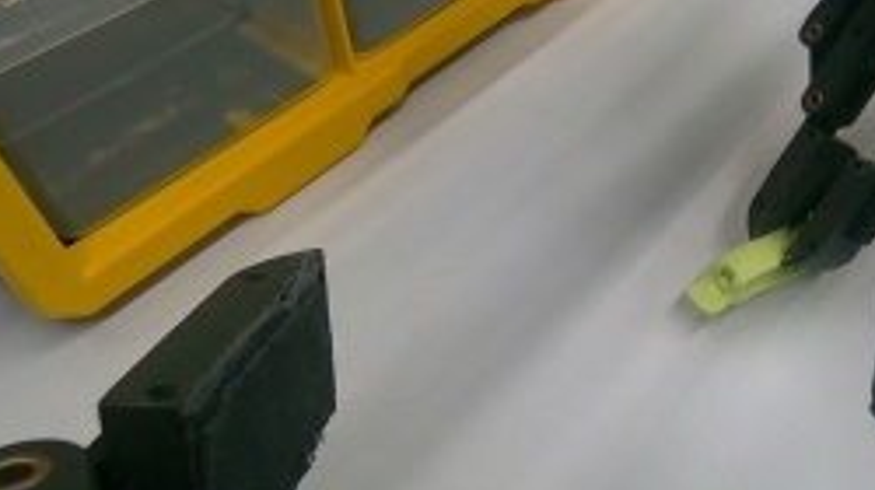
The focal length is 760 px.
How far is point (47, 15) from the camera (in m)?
0.195
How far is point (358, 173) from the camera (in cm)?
30.0
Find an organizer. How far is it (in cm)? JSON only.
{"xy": [103, 50], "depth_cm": 21.9}
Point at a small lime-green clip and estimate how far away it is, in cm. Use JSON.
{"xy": [747, 274], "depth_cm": 24.6}
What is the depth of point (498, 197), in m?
0.291
